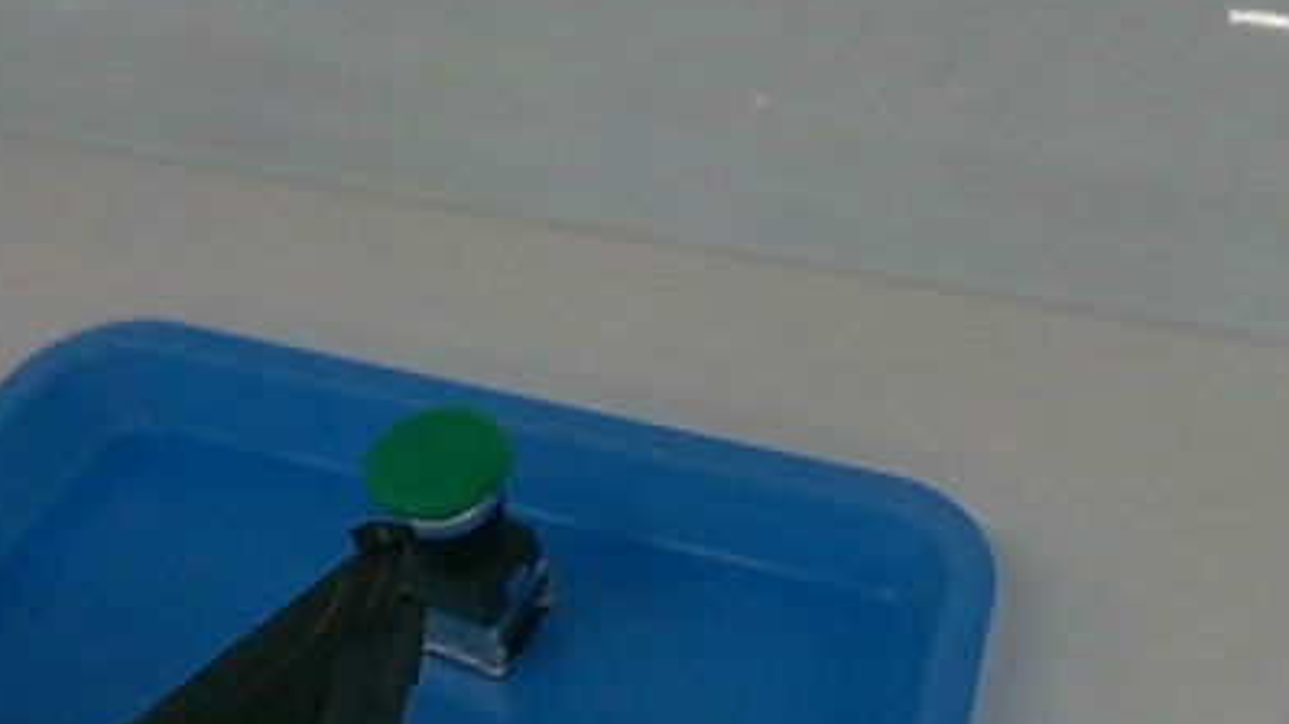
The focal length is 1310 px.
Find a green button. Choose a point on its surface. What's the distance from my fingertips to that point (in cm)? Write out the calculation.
Where the fingertips would meet: pixel (950, 595), depth ≈ 10.1 cm
Green button: pixel (436, 465), depth ≈ 34.3 cm
Ahead = object depth - fingertip depth = 34.3 - 10.1 = 24.2 cm
Right of the fingertips ≈ -11.4 cm
Down from the fingertips ≈ 2.1 cm
Distance = sqrt(ahead^2 + right^2 + down^2) = sqrt(24.2^2 + (-11.4)^2 + 2.1^2) = 26.8 cm
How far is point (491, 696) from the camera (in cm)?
37.6
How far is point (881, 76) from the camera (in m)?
0.531
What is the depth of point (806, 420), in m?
0.477
